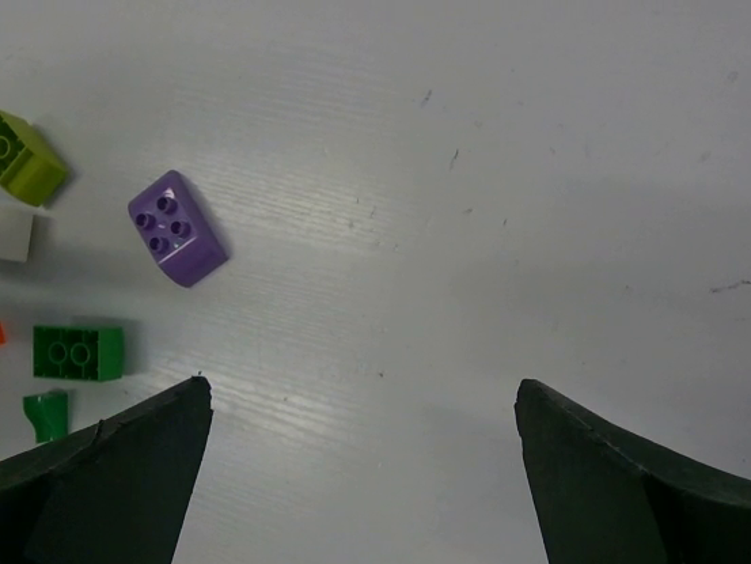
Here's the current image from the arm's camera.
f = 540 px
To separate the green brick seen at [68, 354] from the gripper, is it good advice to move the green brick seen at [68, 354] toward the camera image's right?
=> No
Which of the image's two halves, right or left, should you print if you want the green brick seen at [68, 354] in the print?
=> Left
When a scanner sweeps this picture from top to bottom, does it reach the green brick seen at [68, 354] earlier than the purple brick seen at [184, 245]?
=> No
